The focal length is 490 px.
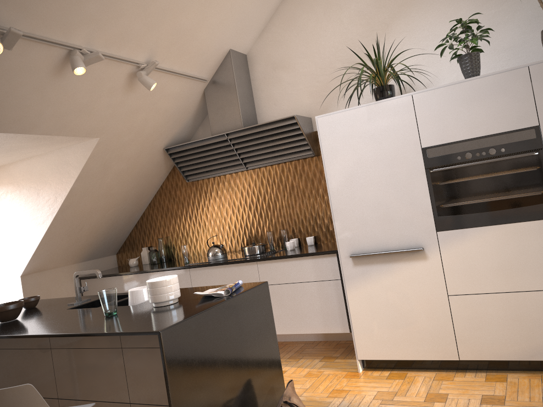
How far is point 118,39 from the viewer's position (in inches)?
141

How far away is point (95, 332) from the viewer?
93.2 inches

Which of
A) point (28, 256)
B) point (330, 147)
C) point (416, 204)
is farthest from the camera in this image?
point (28, 256)

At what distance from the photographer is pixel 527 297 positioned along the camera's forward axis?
3.19 metres

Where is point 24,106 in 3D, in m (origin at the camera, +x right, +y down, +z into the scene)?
(-1.74, -0.68, 3.41)

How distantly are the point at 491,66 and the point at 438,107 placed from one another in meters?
0.92

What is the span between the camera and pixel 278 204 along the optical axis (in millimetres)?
4871

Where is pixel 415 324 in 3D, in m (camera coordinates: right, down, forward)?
(1.04, 0.87, 3.54)

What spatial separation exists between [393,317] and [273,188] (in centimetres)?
183

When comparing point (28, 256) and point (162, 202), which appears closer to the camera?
point (28, 256)

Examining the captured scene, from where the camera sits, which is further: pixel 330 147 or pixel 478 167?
pixel 330 147

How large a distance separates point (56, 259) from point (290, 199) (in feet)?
8.26

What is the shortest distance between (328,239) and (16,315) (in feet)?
8.73

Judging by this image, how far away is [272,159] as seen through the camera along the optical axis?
15.7ft

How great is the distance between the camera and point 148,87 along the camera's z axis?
12.7 feet

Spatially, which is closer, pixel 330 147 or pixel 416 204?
pixel 416 204

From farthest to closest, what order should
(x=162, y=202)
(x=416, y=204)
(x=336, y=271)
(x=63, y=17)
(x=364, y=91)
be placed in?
(x=162, y=202) → (x=364, y=91) → (x=336, y=271) → (x=416, y=204) → (x=63, y=17)

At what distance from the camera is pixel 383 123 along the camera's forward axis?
3527 mm

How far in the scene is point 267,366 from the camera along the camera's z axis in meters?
2.90

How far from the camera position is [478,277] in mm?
3315

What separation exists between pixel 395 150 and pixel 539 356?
1.63m

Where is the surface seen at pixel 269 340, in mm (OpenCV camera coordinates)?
(-11, 820, 2961)

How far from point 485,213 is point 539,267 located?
0.47m
